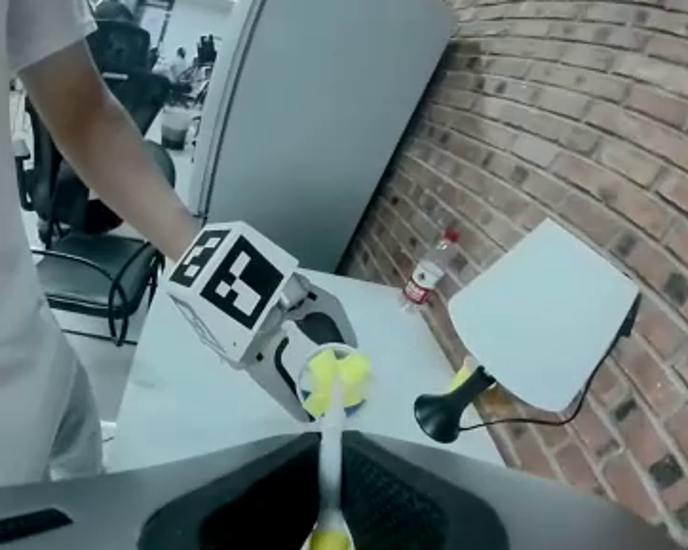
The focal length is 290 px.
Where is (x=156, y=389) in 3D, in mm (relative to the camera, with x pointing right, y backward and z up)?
(-236, -307, -142)

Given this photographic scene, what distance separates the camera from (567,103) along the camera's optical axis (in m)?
0.445

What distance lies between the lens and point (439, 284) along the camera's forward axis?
697 millimetres

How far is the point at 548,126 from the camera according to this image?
0.483 meters

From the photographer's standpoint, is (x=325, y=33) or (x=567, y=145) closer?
(x=567, y=145)

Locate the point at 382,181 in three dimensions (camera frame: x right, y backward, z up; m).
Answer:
(0.141, -1.016, 0.337)

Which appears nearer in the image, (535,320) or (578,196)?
(535,320)

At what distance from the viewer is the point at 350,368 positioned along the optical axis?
7.49 inches

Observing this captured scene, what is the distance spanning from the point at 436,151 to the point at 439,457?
2.782ft

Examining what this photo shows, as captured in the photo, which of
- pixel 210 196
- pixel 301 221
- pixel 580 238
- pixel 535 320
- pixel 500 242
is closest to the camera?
pixel 535 320

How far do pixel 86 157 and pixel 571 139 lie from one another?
737mm

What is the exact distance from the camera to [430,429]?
0.429 meters

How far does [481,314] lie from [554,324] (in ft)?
0.267

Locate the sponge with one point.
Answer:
(337,375)

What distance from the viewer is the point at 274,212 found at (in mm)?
865

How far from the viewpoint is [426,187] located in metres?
0.803

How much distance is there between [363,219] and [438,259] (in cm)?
50.3

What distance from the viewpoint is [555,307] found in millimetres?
265
